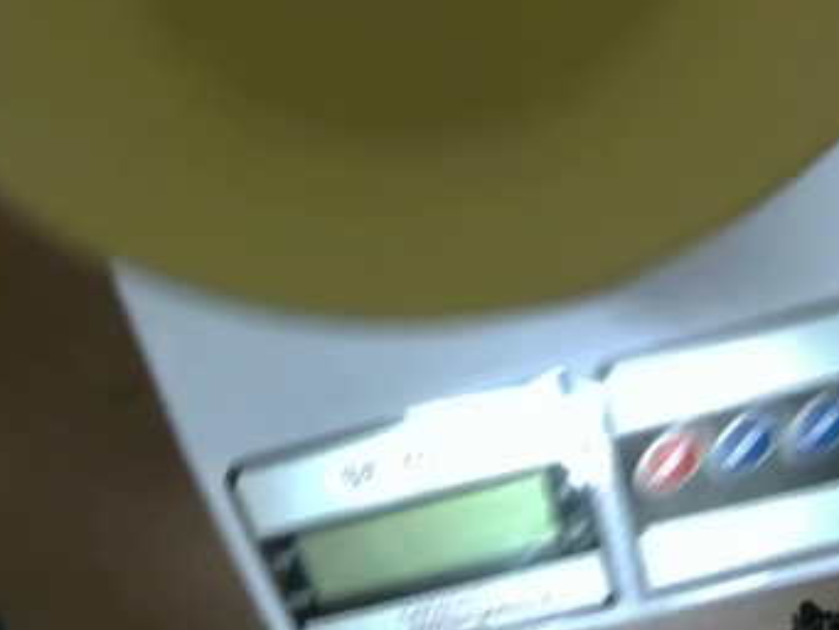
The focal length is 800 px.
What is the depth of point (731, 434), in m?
0.15
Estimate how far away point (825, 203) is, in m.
0.14
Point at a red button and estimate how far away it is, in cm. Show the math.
Position in the image: (675, 456)
Edge pixels: (639, 492), (700, 431)
Apparent span = √((700 - 639)² + (492 - 431)²) = 86 px
Real span ≈ 1.7 cm
Depth = focal length × real span / apparent span = 800 × 1.7 / 86 = 15.8 cm
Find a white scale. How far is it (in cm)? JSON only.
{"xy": [493, 483], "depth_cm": 15.7}
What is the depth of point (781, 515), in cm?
16.1
